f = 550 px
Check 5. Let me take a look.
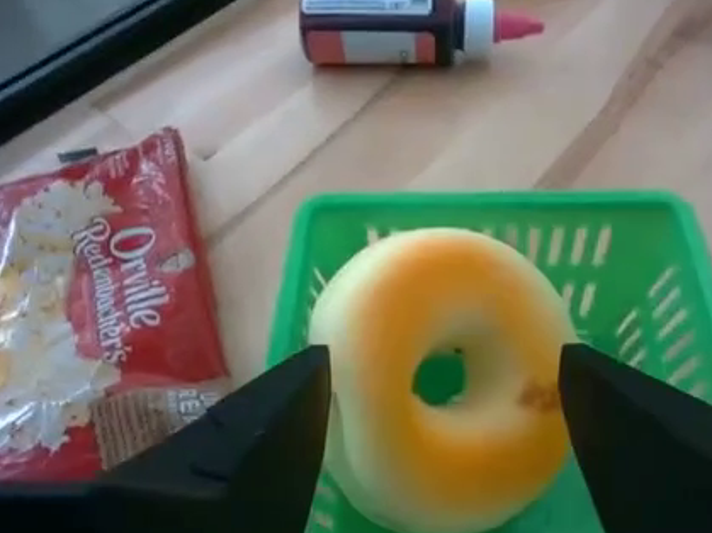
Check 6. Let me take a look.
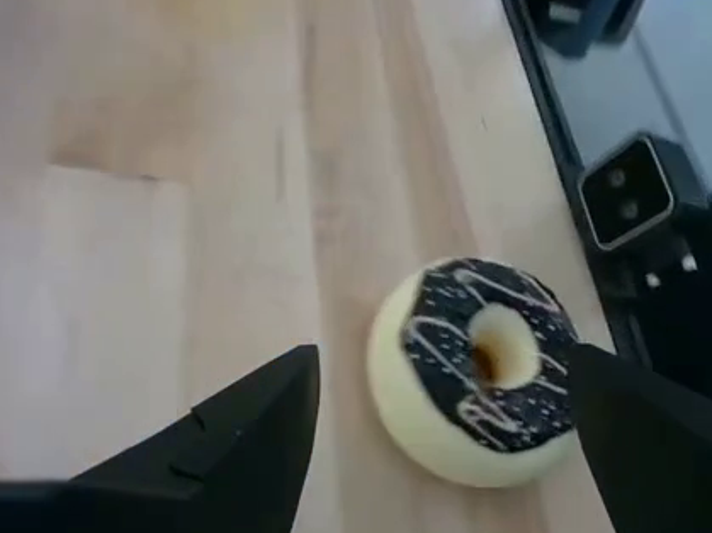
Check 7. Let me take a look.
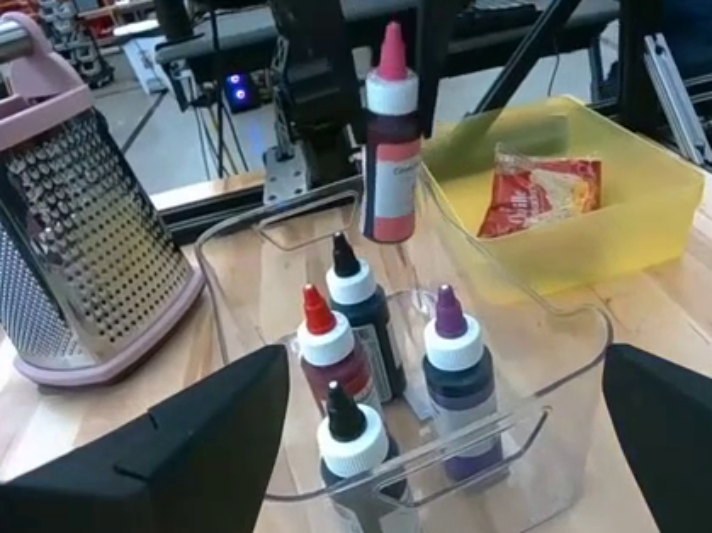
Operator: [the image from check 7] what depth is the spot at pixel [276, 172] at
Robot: 66.2 cm
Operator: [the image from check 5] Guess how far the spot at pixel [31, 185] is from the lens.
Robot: 23.6 cm
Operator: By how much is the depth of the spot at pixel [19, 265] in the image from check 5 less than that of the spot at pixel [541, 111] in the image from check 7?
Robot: 36.0 cm
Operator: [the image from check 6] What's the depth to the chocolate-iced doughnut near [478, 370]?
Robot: 17.9 cm
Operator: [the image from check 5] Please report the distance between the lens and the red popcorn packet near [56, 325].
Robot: 19.6 cm
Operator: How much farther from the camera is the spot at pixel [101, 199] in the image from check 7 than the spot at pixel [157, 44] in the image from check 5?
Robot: 10.4 cm
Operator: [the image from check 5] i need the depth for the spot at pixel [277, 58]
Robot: 30.0 cm
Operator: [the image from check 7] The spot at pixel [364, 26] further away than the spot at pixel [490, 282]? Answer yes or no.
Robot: yes
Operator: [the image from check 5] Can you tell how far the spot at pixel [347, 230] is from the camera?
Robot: 15.9 cm
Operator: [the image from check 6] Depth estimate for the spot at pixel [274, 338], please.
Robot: 18.5 cm
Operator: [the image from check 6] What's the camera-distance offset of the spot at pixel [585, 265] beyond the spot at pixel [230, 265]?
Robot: 6.9 cm
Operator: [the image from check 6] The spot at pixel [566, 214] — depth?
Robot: 27.2 cm
